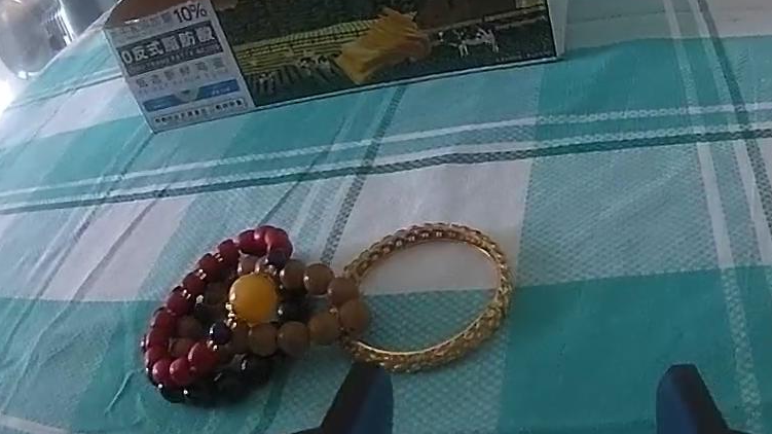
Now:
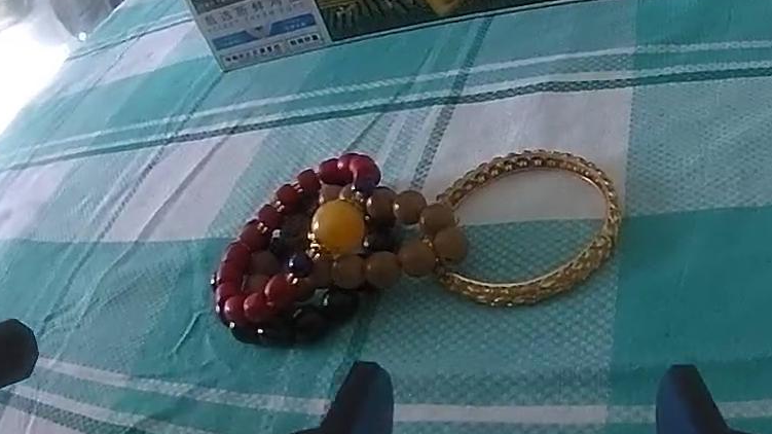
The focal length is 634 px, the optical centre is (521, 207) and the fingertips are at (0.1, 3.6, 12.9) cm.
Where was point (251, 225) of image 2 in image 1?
[176, 291]
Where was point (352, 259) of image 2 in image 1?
[266, 328]
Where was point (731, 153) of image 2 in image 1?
[620, 223]
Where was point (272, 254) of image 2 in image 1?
[196, 319]
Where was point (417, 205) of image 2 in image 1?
[326, 276]
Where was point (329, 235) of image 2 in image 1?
[244, 306]
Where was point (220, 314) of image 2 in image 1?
[149, 375]
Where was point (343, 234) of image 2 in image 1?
[257, 305]
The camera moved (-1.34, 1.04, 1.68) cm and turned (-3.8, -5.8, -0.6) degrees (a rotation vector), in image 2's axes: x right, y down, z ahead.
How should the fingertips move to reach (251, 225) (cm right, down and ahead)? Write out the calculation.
Same point in image 1: (176, 291)
Lens distortion: too large to triangulate
Depth by eye ≈ 21.8 cm
Right of the camera ≈ -9.9 cm
Down from the camera ≈ 0.7 cm
From the fingertips = (right, down, depth) - fingertips = (-9.9, 0.7, 21.8) - (0.1, 3.6, 12.9) = (-10.0, -2.9, 8.9) cm
Between the fingers? no
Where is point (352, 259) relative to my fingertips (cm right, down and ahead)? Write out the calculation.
Same point in image 1: (266, 328)
Lens distortion: too large to triangulate
Depth by eye ≈ 19.2 cm
Right of the camera ≈ -5.3 cm
Down from the camera ≈ 1.6 cm
From the fingertips = (right, down, depth) - fingertips = (-5.3, 1.6, 19.2) - (0.1, 3.6, 12.9) = (-5.4, -2.0, 6.3) cm
Between the fingers? no
